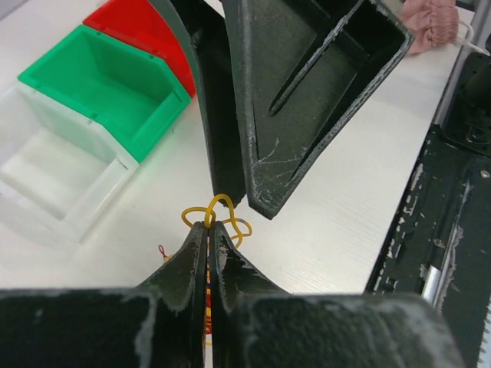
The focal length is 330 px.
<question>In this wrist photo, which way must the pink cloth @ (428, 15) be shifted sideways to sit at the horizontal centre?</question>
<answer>Left</answer>
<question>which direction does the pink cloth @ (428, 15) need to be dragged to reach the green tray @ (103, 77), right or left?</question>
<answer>Left</answer>
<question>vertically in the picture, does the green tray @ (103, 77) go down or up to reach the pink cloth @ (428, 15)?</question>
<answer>Up</answer>
